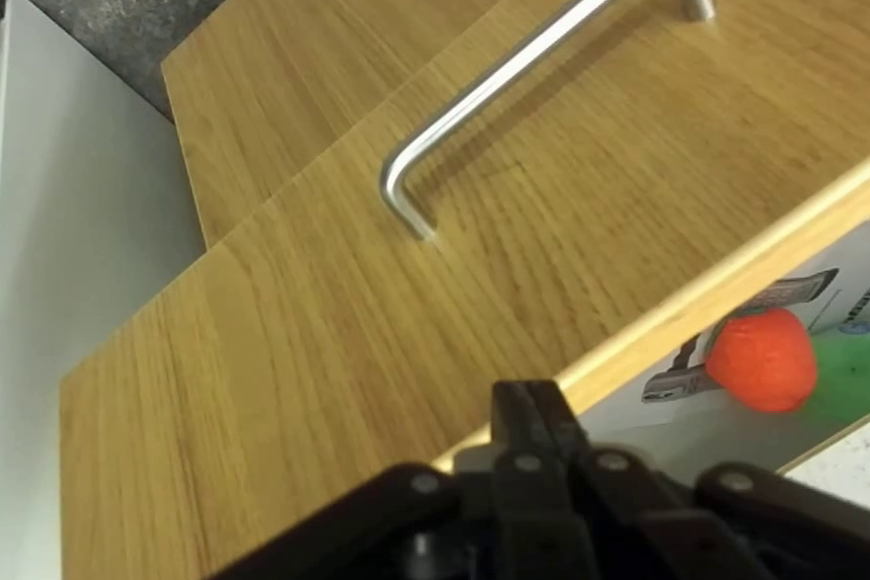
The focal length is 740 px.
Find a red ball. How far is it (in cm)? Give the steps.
Location: (762, 367)
Endpoints: (735, 397), (799, 320)
Size in the image = √((799 − 735)² + (397 − 320)²) = 100 px
Real size ≈ 5.1 cm
Distance from the camera = focal length × real size / size in the image = 740 × 5.1 / 100 = 37.7 cm
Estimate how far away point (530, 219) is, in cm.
21.1
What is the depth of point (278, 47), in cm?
65.6
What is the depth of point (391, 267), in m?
0.236
